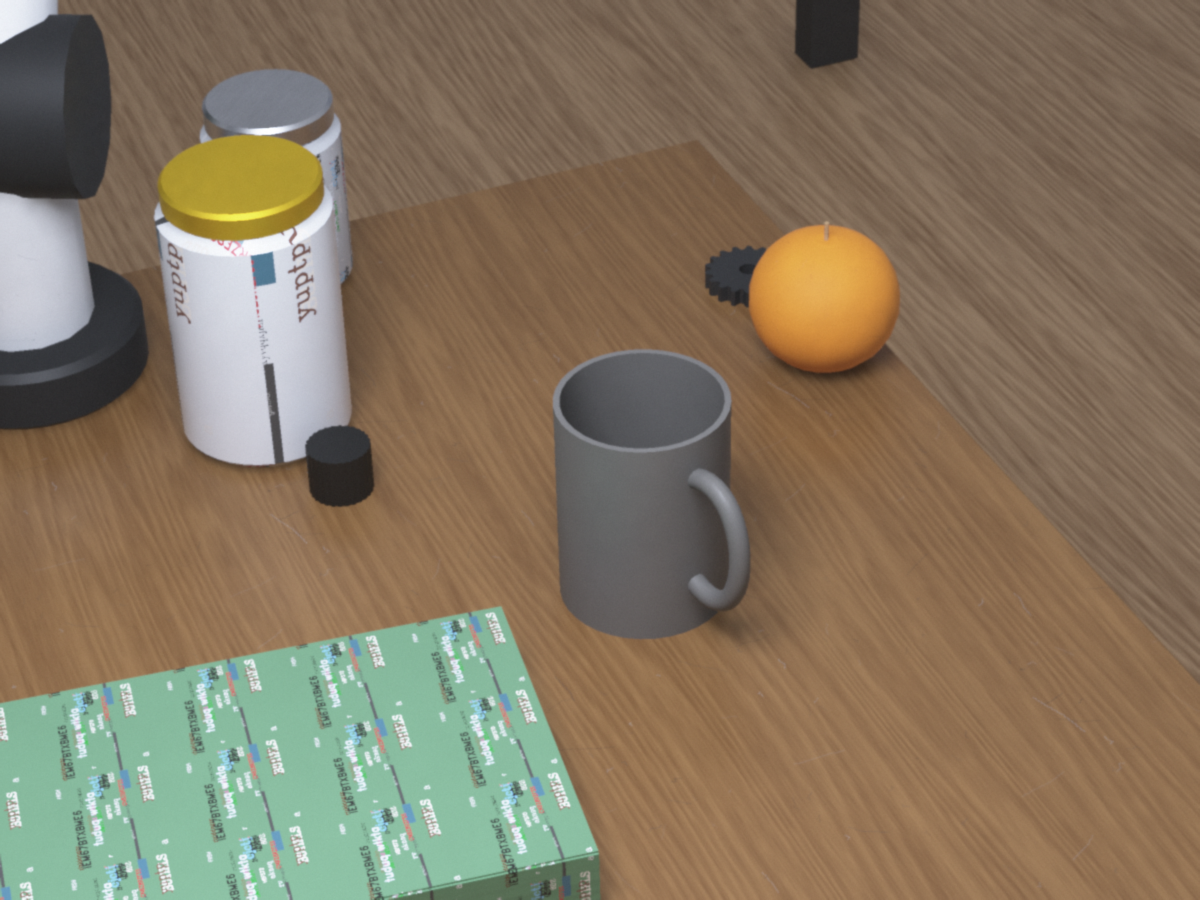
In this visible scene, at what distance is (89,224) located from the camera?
10.792 ft

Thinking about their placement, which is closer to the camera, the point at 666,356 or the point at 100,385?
the point at 666,356

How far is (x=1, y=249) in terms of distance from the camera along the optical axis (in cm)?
138.9

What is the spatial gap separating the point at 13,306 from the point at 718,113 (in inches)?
84.48

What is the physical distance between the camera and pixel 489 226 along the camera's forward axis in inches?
62.33

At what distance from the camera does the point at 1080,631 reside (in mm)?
1280

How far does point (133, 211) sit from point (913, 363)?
3.217ft

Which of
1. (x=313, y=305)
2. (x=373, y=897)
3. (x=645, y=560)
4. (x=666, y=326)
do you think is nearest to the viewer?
(x=373, y=897)

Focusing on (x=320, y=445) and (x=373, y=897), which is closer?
(x=373, y=897)

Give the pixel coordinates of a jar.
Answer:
(252,298)

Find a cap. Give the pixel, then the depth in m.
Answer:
(339, 466), 1.355 m

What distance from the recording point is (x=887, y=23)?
3.665m

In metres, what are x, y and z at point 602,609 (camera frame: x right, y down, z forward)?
(0.001, 0.075, 1.278)

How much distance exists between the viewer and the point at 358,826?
1137mm

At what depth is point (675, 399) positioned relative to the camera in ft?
4.240

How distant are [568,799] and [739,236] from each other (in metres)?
0.509

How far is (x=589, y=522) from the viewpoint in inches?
49.27

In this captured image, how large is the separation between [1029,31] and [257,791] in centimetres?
267.9

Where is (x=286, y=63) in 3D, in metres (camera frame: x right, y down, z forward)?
(-0.415, -0.512, 3.609)
